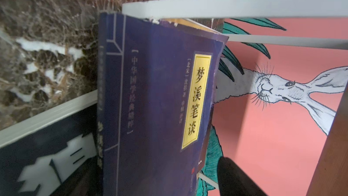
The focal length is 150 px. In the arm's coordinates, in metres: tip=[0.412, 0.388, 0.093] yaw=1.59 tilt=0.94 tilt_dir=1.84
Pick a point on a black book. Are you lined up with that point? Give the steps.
Black book: at (17, 162)
Going straight down, the gripper lands at: (138, 155)
Gap right in the image ≈ -0.054 m
Gap up in the image ≈ 0.011 m (measured in the arm's xy plane; from this camera angle, the point appears below the landing spot)
Image right, in the arm's axes = (cos(yaw), sin(yaw)) = (cos(1.59), sin(1.59)) = (-0.019, 1.000)
Image up, in the arm's axes = (-sin(yaw), cos(yaw)) = (-1.000, -0.019)
Move = gap right · image right + gap up · image up = -0.054 · (-0.019, 1.000) + 0.011 · (-1.000, -0.019) = (-0.010, -0.054) m
Goal = tip + move = (0.412, 0.388) + (-0.010, -0.054) = (0.402, 0.334) m
Distance to move = √((-0.010)² + (-0.054)²) = 0.055 m
Lined up (within 0.02 m)? 0.055 ≥ 0.02, so no
